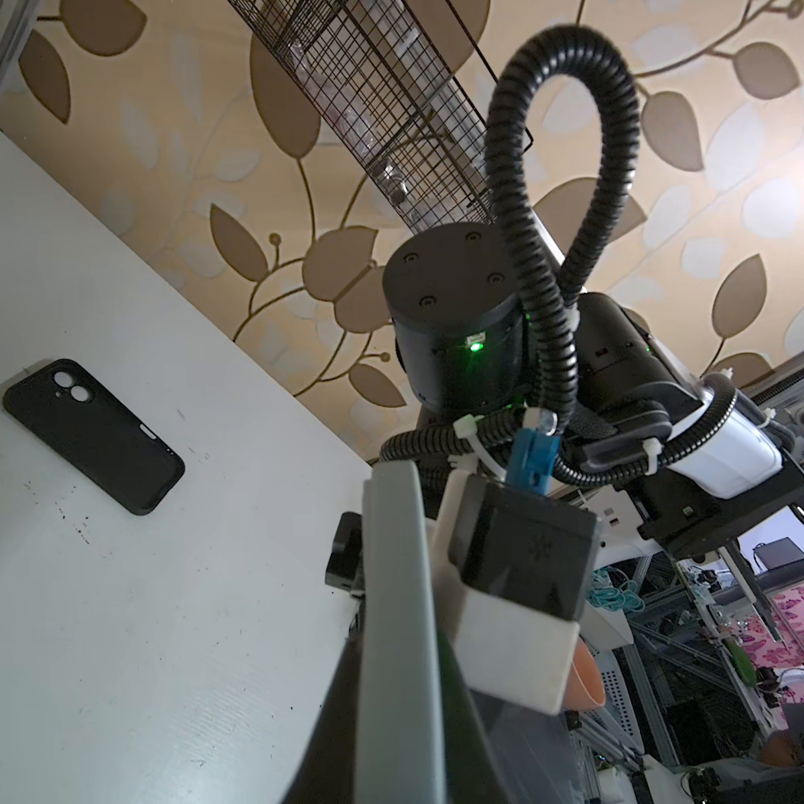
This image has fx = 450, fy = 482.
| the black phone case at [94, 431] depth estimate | 41.5 cm. |
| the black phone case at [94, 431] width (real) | 7.3 cm. |
